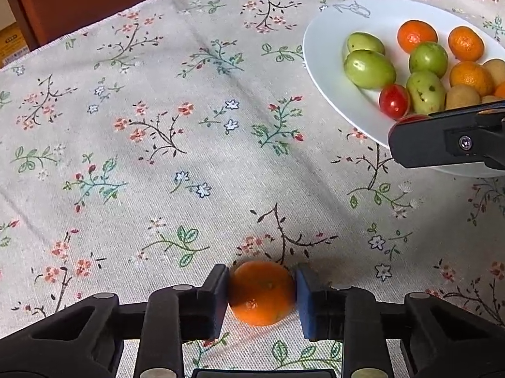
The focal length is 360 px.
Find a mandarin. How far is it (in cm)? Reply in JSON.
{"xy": [262, 292], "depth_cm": 13.9}
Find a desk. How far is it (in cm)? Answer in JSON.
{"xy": [168, 161], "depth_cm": 21.0}
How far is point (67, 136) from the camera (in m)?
0.222
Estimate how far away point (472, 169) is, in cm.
19.4
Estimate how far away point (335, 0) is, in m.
0.298
